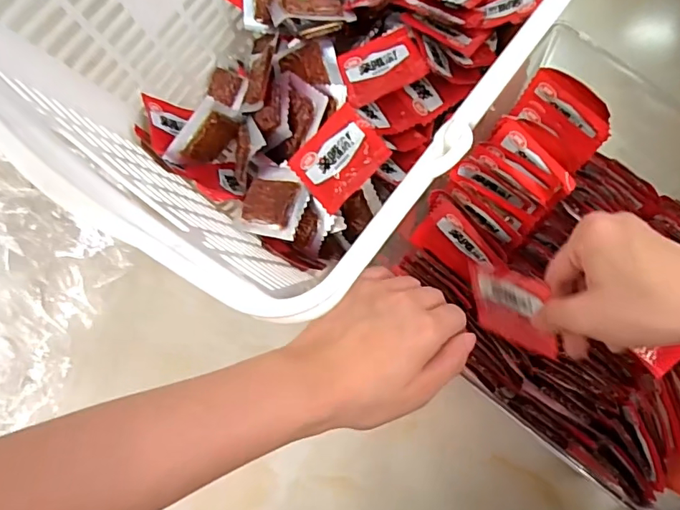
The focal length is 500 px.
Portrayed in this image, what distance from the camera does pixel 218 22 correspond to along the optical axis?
48.3 cm

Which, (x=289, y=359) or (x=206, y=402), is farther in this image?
(x=289, y=359)

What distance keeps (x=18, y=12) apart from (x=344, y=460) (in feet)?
1.386

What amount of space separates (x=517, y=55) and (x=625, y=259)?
0.125 m

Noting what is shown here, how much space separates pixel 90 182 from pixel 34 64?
0.681 ft

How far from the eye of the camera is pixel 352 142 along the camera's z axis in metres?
0.392

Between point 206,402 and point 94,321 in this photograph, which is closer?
point 206,402

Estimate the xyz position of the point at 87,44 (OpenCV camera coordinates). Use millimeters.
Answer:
(-190, -159, 397)

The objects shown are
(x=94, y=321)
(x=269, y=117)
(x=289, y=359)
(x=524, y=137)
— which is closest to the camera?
(x=289, y=359)

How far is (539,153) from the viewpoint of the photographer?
382 mm

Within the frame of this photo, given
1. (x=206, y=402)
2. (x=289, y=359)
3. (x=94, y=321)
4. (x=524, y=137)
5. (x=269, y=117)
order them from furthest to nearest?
(x=94, y=321) > (x=269, y=117) > (x=524, y=137) > (x=289, y=359) > (x=206, y=402)

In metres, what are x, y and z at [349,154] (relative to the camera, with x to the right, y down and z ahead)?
(0.008, -0.079, 0.395)

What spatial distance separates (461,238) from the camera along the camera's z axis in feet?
1.272

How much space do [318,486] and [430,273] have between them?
0.218 m

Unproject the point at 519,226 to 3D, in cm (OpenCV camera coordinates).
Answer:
(14.0, -2.2, 38.4)

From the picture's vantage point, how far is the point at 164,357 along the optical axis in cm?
50.4

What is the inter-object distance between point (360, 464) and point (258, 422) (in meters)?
0.247

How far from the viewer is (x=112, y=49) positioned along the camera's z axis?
0.414 meters

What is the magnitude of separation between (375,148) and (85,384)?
13.73 inches

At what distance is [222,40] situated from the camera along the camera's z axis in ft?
1.642

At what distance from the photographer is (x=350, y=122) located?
1.281ft

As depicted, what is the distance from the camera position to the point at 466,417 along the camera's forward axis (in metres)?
0.462

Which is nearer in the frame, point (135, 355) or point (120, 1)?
point (120, 1)
